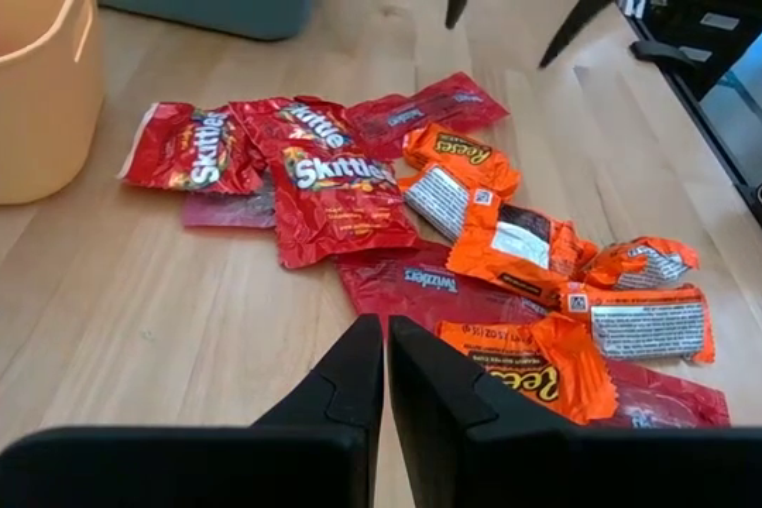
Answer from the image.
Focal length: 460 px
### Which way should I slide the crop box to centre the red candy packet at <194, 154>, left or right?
left

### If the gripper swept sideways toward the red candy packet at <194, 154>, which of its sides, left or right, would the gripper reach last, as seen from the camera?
left

